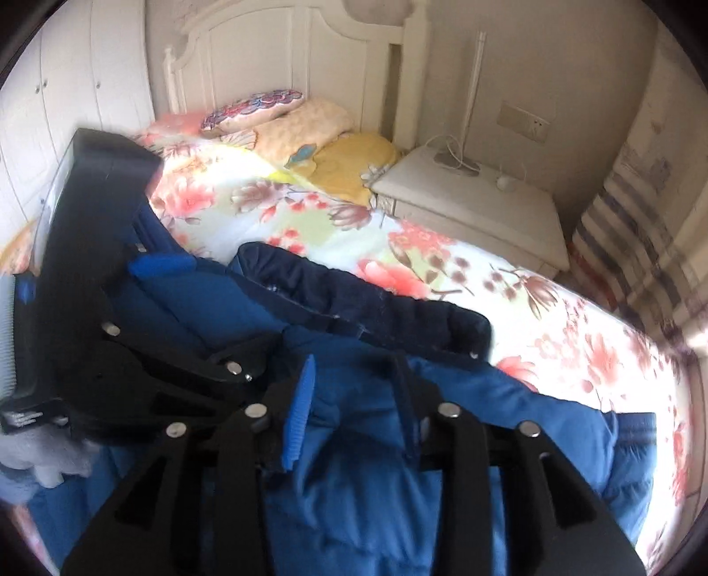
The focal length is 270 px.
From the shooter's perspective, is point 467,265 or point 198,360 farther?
point 467,265

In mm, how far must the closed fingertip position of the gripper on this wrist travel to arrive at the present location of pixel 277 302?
72

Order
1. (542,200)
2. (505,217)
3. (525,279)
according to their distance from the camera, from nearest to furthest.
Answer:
(525,279) → (505,217) → (542,200)

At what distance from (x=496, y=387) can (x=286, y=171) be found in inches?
15.48

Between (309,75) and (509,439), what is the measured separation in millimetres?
1133

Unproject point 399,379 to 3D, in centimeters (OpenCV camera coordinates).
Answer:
(1.7, 3.3, 9.8)

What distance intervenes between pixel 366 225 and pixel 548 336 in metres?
0.21

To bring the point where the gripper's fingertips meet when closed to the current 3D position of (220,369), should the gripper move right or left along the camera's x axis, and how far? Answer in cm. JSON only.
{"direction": "left", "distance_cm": 6.1}

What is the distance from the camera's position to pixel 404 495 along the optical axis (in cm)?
8.7

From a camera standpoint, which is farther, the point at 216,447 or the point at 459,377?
the point at 459,377

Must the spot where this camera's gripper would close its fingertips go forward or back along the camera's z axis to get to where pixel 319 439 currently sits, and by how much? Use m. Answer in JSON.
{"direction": "back", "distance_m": 0.024}

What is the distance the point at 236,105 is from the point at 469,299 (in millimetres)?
917

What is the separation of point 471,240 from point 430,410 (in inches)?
23.27

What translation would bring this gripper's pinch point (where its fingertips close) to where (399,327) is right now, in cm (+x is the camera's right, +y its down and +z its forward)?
(3.0, -1.3, 4.9)

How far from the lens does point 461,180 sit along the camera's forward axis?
66.8 centimetres

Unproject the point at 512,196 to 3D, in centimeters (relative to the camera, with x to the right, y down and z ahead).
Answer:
(45.0, -27.0, 64.6)

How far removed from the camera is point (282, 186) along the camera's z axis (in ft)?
1.06

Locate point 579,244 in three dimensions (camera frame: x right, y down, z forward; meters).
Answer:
(0.581, -0.122, 0.514)

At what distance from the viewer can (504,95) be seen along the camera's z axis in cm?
57.8

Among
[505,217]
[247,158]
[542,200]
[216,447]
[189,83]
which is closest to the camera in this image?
[216,447]

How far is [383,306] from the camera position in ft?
0.63

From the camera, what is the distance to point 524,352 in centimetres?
18.9

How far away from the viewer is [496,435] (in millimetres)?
70

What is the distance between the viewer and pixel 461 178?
0.68m

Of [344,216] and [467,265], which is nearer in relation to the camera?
[467,265]

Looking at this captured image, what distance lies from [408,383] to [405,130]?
0.92 meters

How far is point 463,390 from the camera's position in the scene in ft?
0.39
